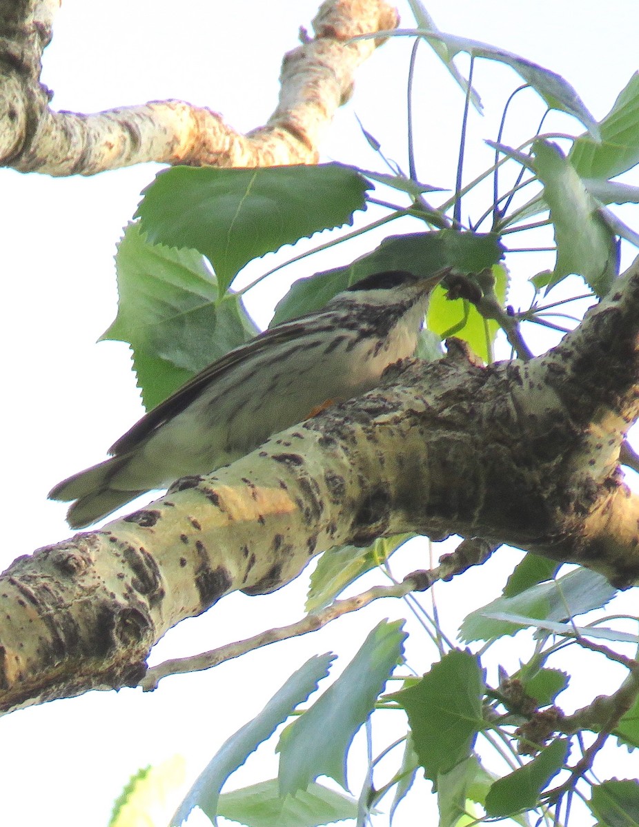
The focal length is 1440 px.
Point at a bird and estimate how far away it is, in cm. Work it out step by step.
Pixel: (257, 393)
Endpoints: (69, 509), (446, 271)
Apparent size = sqrt((446 - 69)^2 + (509 - 271)^2) = 446 px
Real size ≈ 14.1 cm
Distance = focal length * real size / apparent size = 1440 * 14.1 / 446 = 45.5 cm
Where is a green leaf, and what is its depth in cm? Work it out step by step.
Pixel: (247, 208)
Endpoints: (142, 222), (364, 195)
Apparent size = sqrt((364 - 142)^2 + (222 - 195)^2) = 224 px
Real size ≈ 5.5 cm
Distance = focal length * real size / apparent size = 1440 * 5.5 / 224 = 35.4 cm
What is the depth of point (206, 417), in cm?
44.9
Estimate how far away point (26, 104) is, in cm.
37.4
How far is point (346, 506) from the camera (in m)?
0.316
